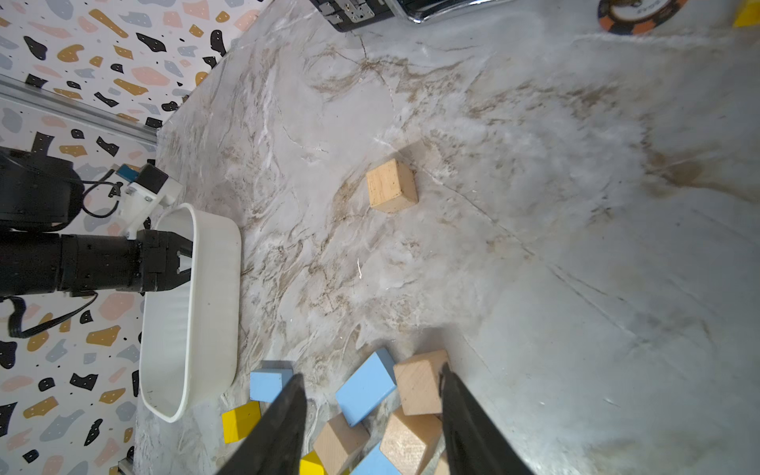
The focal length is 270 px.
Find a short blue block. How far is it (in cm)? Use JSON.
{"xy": [370, 383], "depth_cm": 21.5}
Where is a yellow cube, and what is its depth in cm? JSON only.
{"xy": [241, 419], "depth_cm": 29.8}
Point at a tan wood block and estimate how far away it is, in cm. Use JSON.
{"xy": [418, 371], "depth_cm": 17.6}
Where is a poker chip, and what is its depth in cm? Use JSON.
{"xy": [626, 17], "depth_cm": 15.5}
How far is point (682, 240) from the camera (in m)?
0.134
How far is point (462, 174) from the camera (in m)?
0.204
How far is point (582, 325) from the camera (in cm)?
15.3
